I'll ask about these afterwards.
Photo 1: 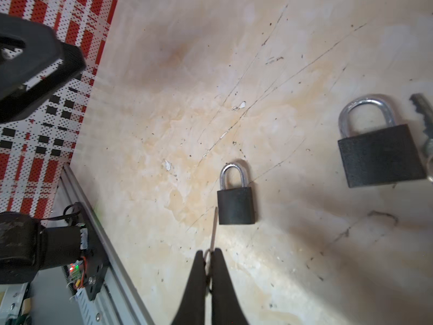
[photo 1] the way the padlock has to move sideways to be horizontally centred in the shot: left.
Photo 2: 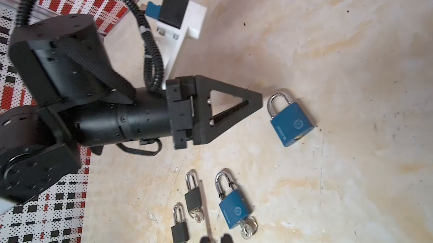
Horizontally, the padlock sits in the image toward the right.
